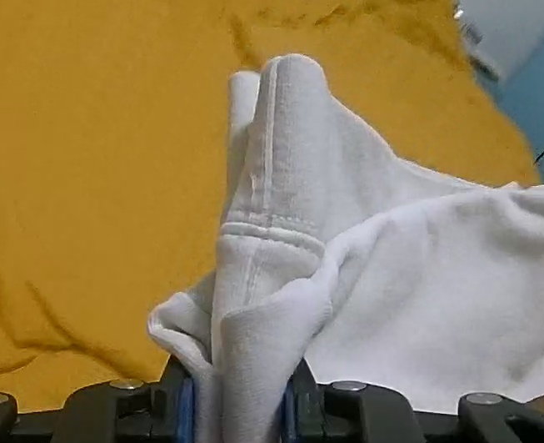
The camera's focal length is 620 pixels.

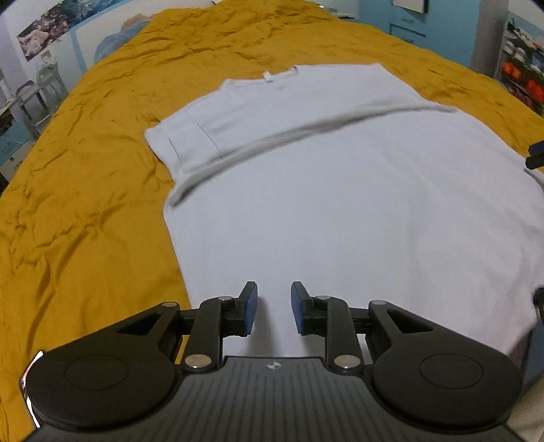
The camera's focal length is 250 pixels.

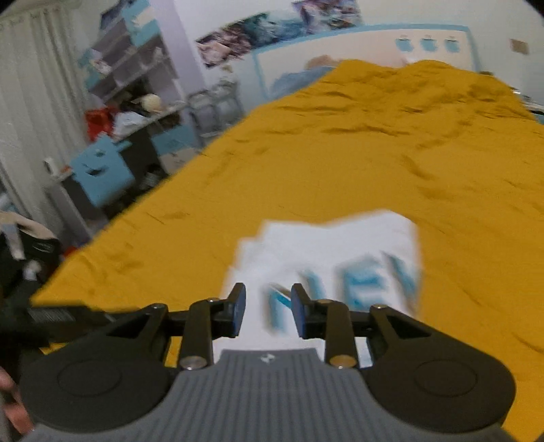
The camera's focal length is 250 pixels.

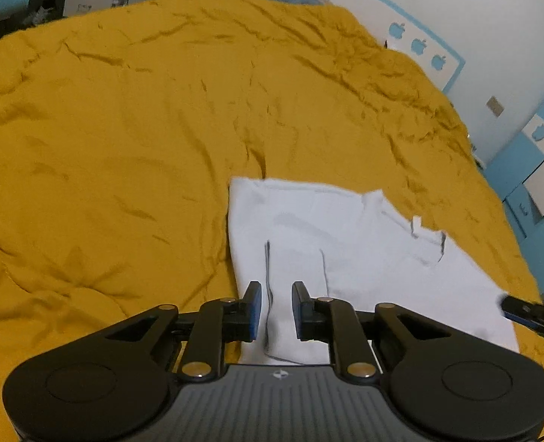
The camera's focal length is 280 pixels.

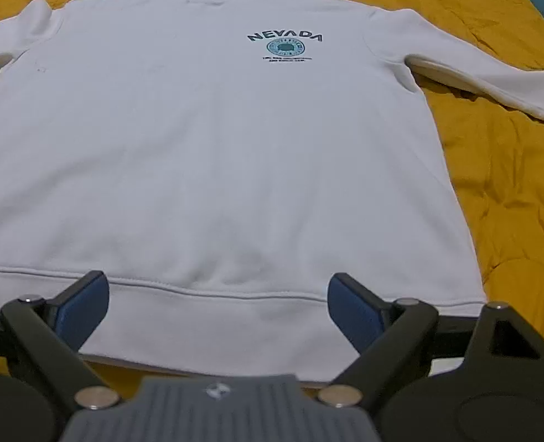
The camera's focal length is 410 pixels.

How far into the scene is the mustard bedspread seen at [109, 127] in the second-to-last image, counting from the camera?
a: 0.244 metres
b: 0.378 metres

a: 0.244 metres

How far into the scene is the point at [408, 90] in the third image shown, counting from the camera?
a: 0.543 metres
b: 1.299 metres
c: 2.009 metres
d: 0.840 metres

d: 0.840 metres

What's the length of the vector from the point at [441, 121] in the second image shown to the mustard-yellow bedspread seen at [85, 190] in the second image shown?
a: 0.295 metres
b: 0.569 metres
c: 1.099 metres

b: 0.569 metres

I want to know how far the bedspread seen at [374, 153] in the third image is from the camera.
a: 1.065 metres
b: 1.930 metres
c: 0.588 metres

c: 0.588 metres

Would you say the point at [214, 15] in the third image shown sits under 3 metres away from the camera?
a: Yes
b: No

a: Yes

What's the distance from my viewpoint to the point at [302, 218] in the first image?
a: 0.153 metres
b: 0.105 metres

a: 0.153 metres

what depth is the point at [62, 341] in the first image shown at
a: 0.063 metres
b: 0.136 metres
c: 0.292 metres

c: 0.292 metres

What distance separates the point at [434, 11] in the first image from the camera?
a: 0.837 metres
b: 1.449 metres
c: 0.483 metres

b: 1.449 metres

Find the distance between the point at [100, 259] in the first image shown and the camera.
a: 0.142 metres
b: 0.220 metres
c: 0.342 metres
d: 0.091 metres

c: 0.342 metres

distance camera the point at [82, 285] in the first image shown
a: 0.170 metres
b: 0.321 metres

b: 0.321 metres

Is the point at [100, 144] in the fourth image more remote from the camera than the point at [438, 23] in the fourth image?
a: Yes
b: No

b: No

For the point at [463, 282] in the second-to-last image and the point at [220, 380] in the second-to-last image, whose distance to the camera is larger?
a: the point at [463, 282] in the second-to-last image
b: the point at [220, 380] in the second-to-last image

a: the point at [463, 282] in the second-to-last image

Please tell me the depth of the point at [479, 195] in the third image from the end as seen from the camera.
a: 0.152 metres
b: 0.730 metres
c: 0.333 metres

c: 0.333 metres

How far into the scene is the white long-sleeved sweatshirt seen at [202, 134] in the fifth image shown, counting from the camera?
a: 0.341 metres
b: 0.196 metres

a: 0.341 metres

